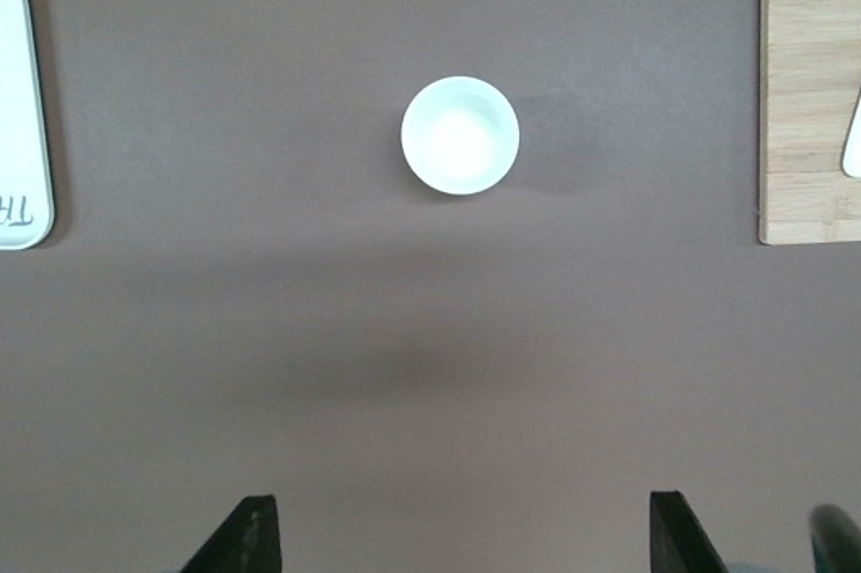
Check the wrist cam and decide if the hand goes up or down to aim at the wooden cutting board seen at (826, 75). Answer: up
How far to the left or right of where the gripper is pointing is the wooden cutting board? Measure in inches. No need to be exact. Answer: right 10
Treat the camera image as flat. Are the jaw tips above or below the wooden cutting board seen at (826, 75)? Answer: below
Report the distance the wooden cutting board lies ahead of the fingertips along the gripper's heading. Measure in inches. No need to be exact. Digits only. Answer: 12
